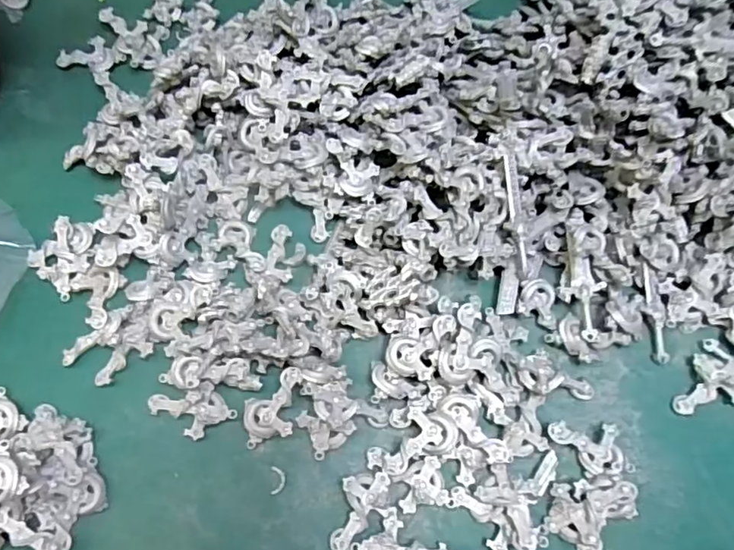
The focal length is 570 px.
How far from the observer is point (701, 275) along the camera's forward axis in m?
0.378

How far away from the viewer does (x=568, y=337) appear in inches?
14.11

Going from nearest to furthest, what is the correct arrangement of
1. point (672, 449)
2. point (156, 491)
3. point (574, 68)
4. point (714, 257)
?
point (156, 491) < point (672, 449) < point (714, 257) < point (574, 68)

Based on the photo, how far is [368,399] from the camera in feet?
1.082

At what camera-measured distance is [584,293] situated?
36.5 cm

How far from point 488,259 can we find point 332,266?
96 mm

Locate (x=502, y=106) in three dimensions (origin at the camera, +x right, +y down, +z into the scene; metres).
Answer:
(0.085, -0.108, 0.391)

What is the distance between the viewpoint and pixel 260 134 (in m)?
0.395

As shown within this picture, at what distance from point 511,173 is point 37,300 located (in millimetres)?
311

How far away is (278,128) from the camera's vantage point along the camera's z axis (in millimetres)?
381

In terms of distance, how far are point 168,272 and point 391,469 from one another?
182 mm

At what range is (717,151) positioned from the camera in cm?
40.8

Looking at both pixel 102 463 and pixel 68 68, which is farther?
pixel 68 68

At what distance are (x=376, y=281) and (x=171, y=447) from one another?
0.157 meters

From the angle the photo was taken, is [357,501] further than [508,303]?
No

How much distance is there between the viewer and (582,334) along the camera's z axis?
36.0 cm

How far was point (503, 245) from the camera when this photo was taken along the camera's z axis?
370 mm

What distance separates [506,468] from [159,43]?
1.306 ft

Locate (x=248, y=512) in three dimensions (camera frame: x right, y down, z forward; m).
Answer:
(-0.065, 0.131, 0.297)

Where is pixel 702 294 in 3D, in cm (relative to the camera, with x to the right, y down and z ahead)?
(20.0, 1.4, 37.3)

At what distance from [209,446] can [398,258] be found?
0.530ft

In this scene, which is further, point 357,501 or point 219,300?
point 219,300

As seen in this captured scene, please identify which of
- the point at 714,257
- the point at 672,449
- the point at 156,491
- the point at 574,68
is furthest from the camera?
the point at 574,68
